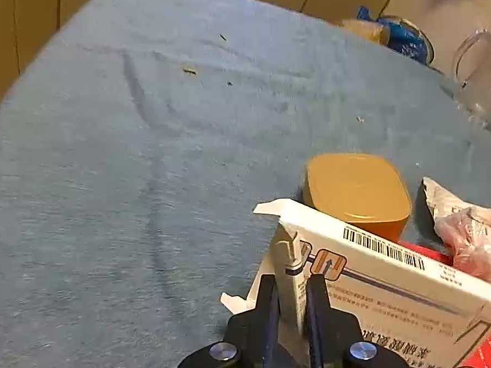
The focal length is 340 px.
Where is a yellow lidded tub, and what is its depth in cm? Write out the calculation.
Position in the image: (356, 189)
Edges: (305, 166), (411, 209)
Size in the image = sqrt((411 - 305)**2 + (209 - 166)**2) = 114 px
Actual size ~ 7.3 cm
Depth = focal length * actual size / size in the image = 340 * 7.3 / 114 = 21.8 cm
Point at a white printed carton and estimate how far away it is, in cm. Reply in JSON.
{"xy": [406, 288], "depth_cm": 12.3}
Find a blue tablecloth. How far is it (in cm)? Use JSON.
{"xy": [104, 189], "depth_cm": 17.9}
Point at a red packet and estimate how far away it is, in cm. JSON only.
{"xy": [488, 353], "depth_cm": 15.7}
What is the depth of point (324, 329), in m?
0.09
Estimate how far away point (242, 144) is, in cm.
24.8
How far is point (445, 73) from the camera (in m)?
0.92
